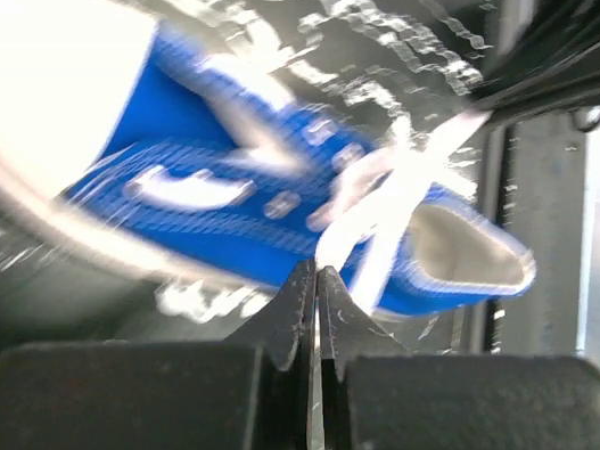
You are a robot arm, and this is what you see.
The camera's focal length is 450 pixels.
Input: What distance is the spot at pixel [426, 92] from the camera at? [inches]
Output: 11.7 in.
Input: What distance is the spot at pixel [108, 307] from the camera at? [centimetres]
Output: 18.7 cm.
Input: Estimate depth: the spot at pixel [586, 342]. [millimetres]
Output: 387 mm.
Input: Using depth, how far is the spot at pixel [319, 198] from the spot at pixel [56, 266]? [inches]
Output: 4.2 in.
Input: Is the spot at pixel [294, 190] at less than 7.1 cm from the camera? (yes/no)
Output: No.
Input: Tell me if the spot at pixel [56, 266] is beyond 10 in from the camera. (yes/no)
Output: No.
